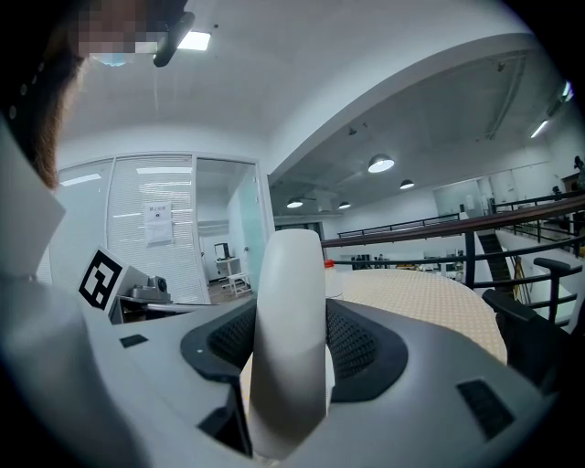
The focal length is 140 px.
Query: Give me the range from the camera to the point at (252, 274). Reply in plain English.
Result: That's 2.58 m.
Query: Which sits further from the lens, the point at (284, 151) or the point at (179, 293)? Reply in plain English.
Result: The point at (284, 151) is deeper.
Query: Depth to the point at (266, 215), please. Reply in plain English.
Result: Roughly 2.00 m from the viewpoint.
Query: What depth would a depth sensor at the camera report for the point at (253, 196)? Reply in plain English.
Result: 2.16 m, roughly.
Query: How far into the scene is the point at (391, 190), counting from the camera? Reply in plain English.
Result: 4.62 m or so.
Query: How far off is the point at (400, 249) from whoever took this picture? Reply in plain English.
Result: 4.73 m, roughly.
